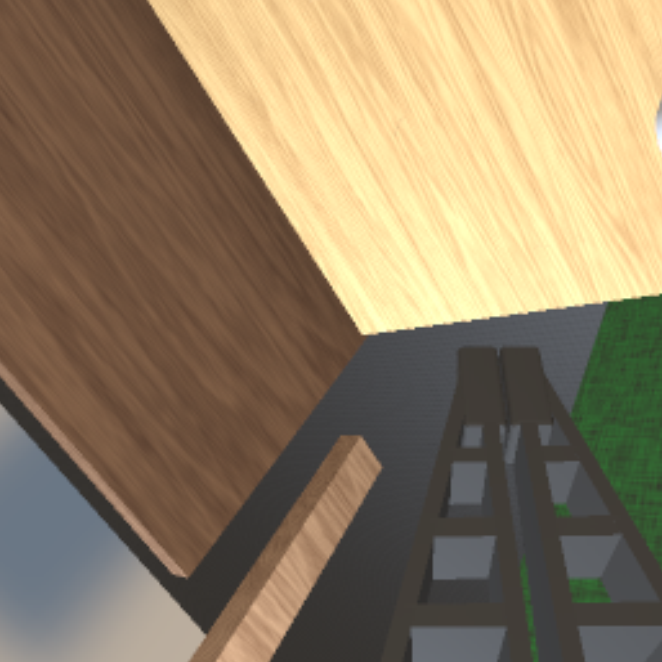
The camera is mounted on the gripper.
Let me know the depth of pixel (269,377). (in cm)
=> Somewhere near 53.0cm.
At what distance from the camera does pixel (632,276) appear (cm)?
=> 39.4cm or so.
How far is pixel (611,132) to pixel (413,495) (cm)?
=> Just about 199.9cm.
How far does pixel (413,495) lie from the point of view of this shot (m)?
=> The depth is 2.222m.
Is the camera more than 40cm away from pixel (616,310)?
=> Yes
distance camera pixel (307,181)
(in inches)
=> The depth is 19.7in.
